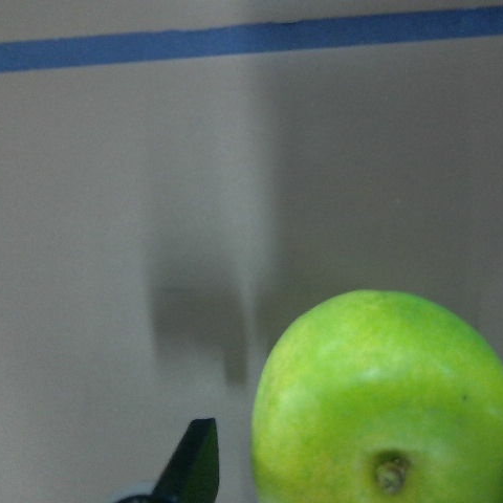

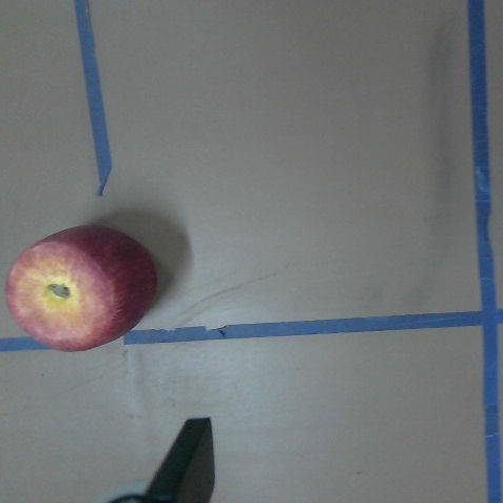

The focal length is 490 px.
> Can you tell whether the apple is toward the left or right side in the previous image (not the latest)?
right
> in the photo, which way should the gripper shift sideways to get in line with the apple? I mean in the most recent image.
left
